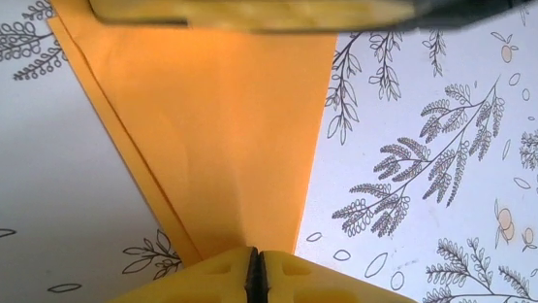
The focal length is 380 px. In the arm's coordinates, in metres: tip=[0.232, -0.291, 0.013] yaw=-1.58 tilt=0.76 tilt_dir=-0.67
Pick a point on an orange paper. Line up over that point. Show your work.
Orange paper: pixel (210, 114)
Where the gripper would land: (250, 264)
Offset right in the picture: about -0.012 m
Offset up in the picture: about 0.038 m
Picture right, in the arm's axes = (cos(yaw), sin(yaw)) = (cos(-1.58), sin(-1.58)) = (-0.009, -1.000)
Picture up, in the arm's axes = (-sin(yaw), cos(yaw)) = (1.000, -0.009)
Move = offset right * picture right + offset up * picture up = -0.012 * (-0.009, -1.000) + 0.038 * (1.000, -0.009) = (0.038, 0.012) m
Target = tip + move = (0.232, -0.291) + (0.038, 0.012) = (0.270, -0.279) m
Length of the move = sqrt(0.038^2 + 0.012^2) = 0.040 m
Lined up before moving (within 0.02 m)? 0.040 >= 0.02, so no
